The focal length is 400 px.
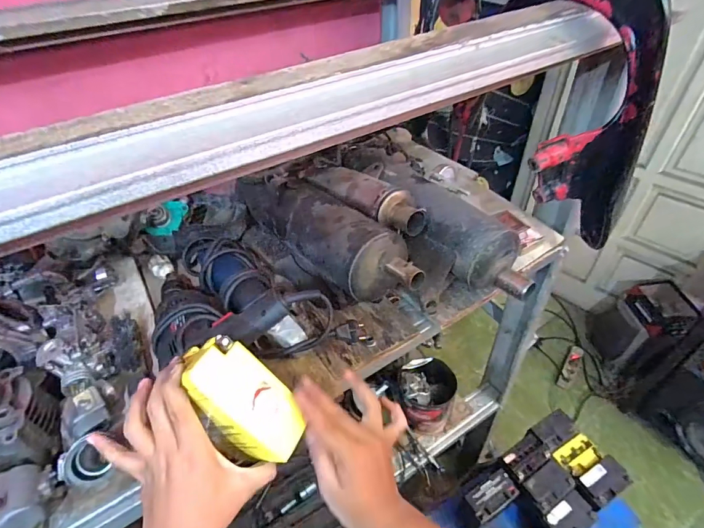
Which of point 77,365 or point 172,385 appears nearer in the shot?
point 172,385

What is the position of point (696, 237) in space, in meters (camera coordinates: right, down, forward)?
(1.246, -0.094, 1.428)

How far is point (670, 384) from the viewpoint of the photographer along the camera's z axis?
1404 millimetres

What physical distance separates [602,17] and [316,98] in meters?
0.341

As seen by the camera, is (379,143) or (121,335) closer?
(121,335)

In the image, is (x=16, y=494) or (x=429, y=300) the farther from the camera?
(x=429, y=300)

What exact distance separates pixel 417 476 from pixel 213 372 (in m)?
0.815

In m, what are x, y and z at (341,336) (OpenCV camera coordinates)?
(-0.014, 0.099, 0.537)

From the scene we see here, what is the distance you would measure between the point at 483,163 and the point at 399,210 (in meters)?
1.431

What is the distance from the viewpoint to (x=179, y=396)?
0.365 metres

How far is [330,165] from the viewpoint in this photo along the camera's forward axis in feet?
2.446

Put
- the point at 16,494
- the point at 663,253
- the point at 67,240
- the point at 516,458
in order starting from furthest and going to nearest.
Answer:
the point at 663,253
the point at 516,458
the point at 67,240
the point at 16,494

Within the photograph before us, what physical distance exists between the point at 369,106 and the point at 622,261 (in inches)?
70.29

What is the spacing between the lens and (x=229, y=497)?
0.373m

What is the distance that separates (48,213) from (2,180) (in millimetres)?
28

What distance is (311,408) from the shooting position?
0.407m

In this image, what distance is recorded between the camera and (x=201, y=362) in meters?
0.363

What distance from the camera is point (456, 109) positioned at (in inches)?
37.94

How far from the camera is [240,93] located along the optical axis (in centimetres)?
27.3

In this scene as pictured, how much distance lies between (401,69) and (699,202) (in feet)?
5.191

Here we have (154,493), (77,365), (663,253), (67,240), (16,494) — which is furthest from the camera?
(663,253)

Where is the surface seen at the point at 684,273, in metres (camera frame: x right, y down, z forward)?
(1.252, 0.036, 1.491)

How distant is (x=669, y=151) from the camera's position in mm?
1385
